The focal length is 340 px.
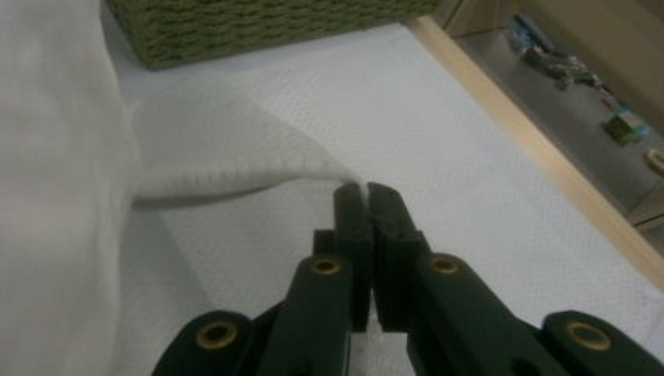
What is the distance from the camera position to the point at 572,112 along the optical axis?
164.2 cm

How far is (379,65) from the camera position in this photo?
35.9cm

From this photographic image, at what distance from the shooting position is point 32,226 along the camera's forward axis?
0.17 metres

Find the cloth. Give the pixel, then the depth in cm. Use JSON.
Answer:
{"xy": [235, 168], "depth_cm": 22.6}

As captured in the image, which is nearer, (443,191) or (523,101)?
(443,191)

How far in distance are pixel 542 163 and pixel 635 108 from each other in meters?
1.21

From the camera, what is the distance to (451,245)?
10.74 inches

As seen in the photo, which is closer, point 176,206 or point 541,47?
point 176,206

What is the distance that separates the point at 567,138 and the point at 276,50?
165.5 centimetres

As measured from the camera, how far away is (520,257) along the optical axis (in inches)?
11.29

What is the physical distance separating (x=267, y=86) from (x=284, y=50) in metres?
0.05

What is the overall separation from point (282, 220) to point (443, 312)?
0.19 metres

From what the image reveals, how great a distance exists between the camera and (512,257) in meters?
0.28

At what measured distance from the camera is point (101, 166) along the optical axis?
209 millimetres

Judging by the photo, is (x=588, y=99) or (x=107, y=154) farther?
(x=588, y=99)

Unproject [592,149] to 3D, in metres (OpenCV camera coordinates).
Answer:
(1.202, -0.175, 1.553)

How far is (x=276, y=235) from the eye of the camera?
234 millimetres

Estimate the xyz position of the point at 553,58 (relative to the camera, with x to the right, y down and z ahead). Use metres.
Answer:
(1.098, -0.637, 1.669)
